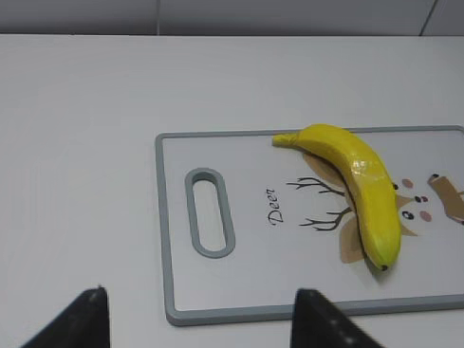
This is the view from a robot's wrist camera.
Q1. I need the distance from the fingertips to the banana at pixel column 361, row 167.
A1. 14.6in

Q2. Estimate the distance between the camera and the board at pixel column 283, row 205.
A2. 18.0in

Q3. By how much, and which way, is the board at pixel column 283, row 205 off to the side of the gripper?
A3. 3.4in right

